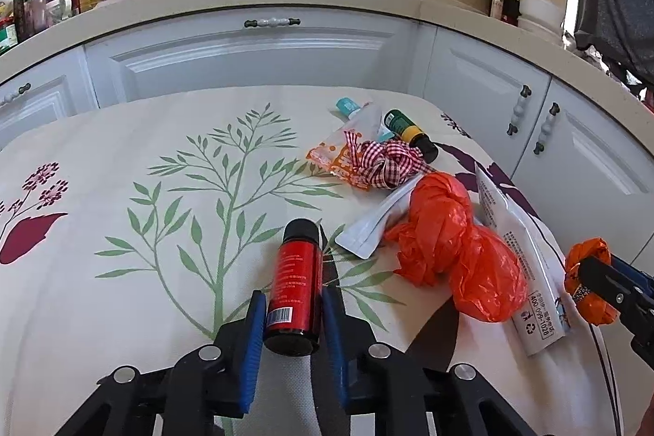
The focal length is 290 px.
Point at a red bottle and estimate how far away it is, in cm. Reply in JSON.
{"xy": [297, 260], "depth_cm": 12.9}
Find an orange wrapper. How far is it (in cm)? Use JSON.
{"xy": [336, 158], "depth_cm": 20.5}
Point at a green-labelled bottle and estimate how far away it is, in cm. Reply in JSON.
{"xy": [410, 134], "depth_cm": 23.5}
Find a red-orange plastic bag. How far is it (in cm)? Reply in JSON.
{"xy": [457, 250], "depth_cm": 12.1}
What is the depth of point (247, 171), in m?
0.216
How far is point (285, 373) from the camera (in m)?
0.113
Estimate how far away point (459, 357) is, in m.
0.114
